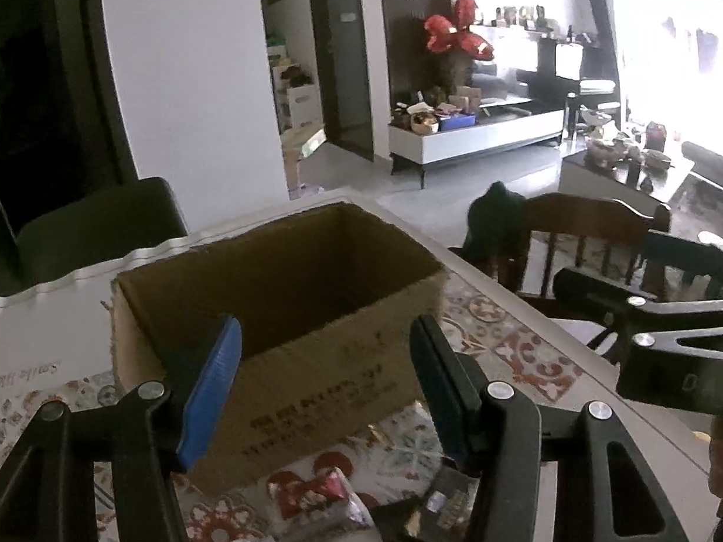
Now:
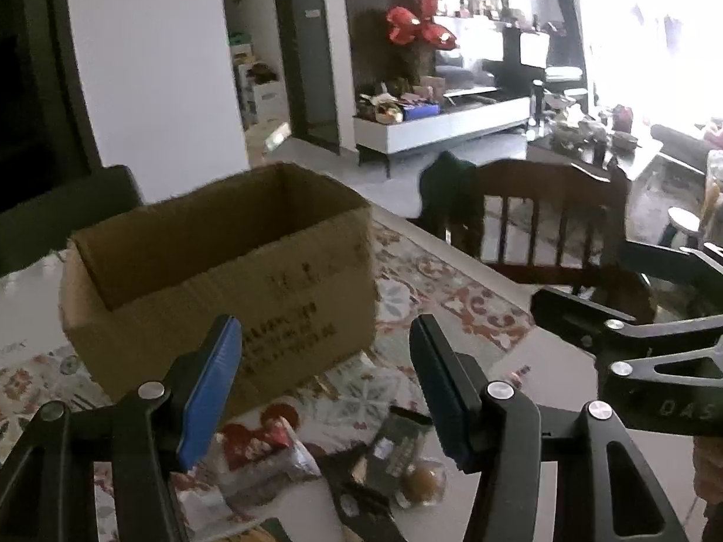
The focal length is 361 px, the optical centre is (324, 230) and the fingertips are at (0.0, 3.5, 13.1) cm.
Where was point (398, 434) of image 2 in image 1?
[450, 487]
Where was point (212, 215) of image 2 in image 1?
[267, 257]
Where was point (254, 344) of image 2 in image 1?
[317, 405]
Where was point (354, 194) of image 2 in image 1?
[424, 250]
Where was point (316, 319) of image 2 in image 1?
[378, 377]
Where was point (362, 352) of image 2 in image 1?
[417, 401]
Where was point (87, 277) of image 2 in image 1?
[135, 323]
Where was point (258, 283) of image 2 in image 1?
[331, 352]
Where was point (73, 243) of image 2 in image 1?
[118, 286]
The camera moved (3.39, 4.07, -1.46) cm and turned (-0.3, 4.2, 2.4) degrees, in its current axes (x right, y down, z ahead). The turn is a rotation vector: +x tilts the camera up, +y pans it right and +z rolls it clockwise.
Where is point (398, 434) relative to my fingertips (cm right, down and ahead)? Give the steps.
Match in image 1: (450, 487)
Lens distortion: too large to triangulate
Depth ≈ 23.8 cm
Right of the camera ≈ 5.6 cm
Down from the camera ≈ 15.5 cm
From the fingertips = (right, down, depth) - fingertips = (5.6, 15.5, 23.8) - (0.0, 3.5, 13.1) = (5.6, 12.0, 10.7) cm
Would closing now pinch that exact spot? no
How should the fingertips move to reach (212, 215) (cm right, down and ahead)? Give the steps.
Match in image 1: (267, 257)
Lens distortion: small
Corrected for the turn = (267, 257) rotated by (0.3, -4.2, -2.4) degrees = (241, 258)
Disparity in y = 258 - 215 = 43 px
Pixels from centre = 258 - 230 = 28 px
Depth = (focal length · move down - pixels from centre · move ahead) / disparity = (361 · 4.07 - 28 · (-1.46)) / 43 = (1469.27 - (-40.88)) / 43 = 1510.15 / 43 = 35.1 cm
Right of the camera ≈ -11.3 cm
Down from the camera ≈ -1.4 cm
From the fingertips = (right, down, depth) - fingertips = (-11.3, -1.4, 35.1) - (0.0, 3.5, 13.1) = (-11.3, -4.9, 22.0) cm
Would closing now pinch that exact spot? no
